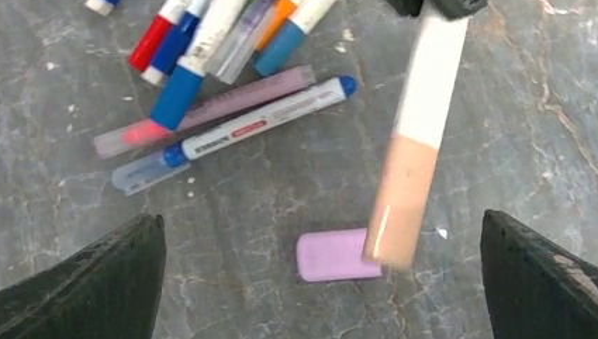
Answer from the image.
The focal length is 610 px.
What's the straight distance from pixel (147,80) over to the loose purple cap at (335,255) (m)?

0.136 m

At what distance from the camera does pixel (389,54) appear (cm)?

30.5 cm

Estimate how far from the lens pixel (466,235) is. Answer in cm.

30.0 cm

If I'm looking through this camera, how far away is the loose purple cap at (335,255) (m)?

0.292 m

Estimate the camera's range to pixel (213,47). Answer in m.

0.294 m

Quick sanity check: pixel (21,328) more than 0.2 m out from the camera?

No

